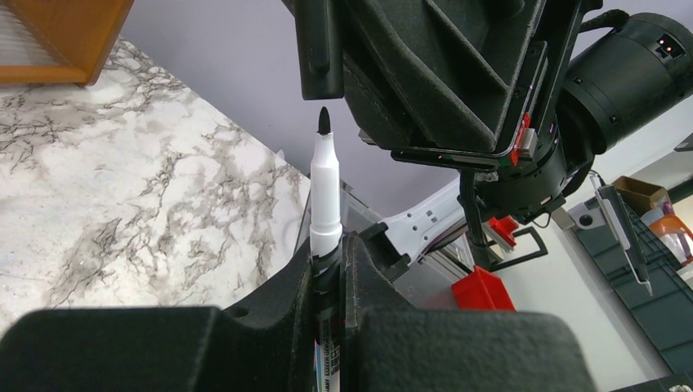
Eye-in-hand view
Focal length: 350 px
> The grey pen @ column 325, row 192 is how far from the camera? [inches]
About 4in.
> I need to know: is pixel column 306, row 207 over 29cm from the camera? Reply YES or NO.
YES
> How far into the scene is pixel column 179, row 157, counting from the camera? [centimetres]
Around 48cm.
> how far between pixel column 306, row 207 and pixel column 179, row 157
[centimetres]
My estimate is 22cm.
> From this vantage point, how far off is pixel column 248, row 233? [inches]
The camera is 19in from pixel column 248, row 233.
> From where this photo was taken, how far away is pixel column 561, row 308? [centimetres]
Approximately 212cm.
